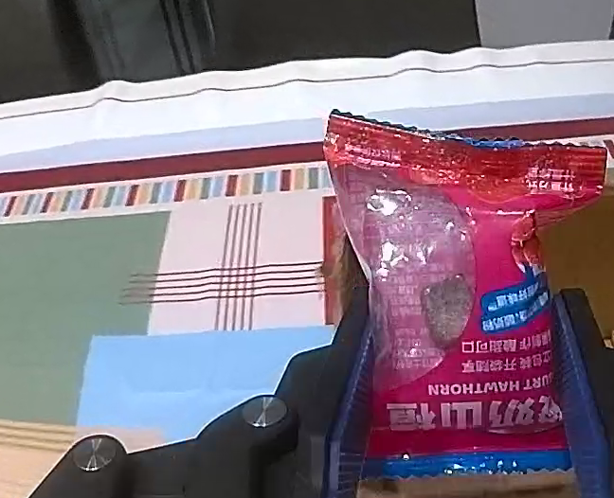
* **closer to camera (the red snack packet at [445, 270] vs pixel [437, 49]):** The red snack packet at [445, 270].
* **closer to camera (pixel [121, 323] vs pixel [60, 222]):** Pixel [121, 323].
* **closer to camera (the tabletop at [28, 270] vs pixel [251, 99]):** The tabletop at [28, 270].
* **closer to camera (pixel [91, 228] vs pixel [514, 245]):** Pixel [514, 245].
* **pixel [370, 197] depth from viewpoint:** 11 centimetres.
